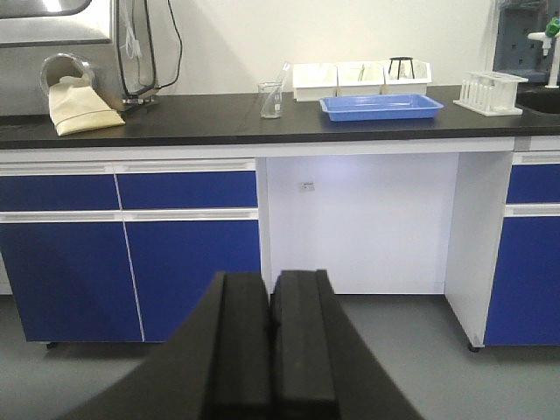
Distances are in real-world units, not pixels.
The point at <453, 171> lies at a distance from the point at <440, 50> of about 0.5 m.
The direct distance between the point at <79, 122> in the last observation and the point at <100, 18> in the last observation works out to 0.3 m.
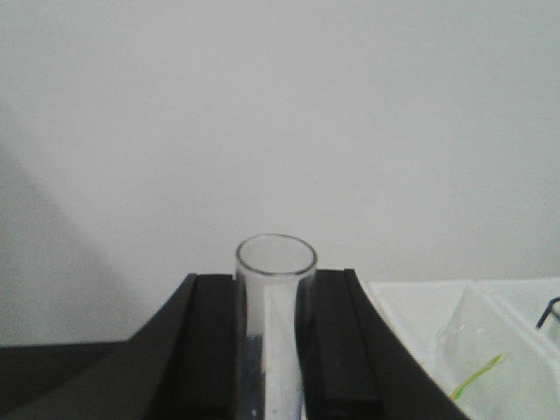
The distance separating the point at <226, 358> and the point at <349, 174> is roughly 0.6 m.
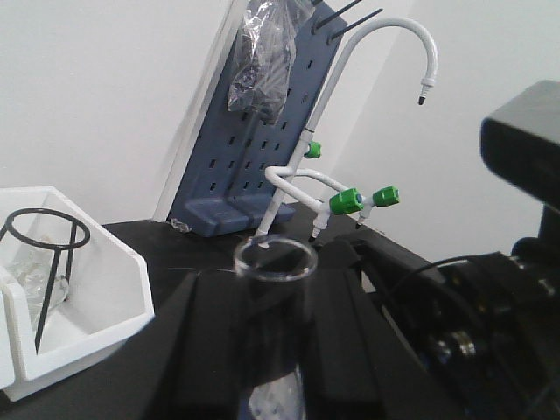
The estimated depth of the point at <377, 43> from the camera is 1.3 m.
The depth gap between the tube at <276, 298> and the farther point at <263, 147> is 0.9 m.
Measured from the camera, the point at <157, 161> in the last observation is 0.8 m away.
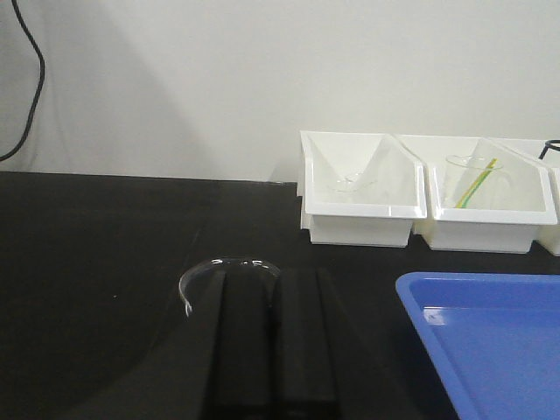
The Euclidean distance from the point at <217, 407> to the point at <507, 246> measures 0.6 m.
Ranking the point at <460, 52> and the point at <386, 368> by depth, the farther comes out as the point at <460, 52>.
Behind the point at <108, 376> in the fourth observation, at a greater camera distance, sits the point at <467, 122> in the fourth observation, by 0.4 m.
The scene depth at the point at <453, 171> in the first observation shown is 1.5 m.
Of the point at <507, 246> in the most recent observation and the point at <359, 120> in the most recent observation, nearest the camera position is the point at <507, 246> in the most recent observation.
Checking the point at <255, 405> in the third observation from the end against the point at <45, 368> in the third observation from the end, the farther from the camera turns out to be the point at <45, 368> in the third observation from the end.
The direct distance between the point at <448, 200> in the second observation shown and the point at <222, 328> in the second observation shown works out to 0.6 m.
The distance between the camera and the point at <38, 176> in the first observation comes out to 1.2 m.
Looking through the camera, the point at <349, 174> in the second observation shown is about 0.6 m away.
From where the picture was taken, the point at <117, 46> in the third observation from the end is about 0.6 m away.
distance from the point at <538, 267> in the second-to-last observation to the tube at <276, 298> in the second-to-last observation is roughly 0.1 m
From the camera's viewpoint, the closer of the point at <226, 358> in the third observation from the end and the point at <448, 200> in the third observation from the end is the point at <226, 358> in the third observation from the end.
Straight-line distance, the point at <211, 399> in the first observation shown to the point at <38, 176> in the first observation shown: 1.3 m.
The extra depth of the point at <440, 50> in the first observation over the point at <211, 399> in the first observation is 1.6 m.
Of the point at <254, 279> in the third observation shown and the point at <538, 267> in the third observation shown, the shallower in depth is the point at <254, 279> in the third observation shown.
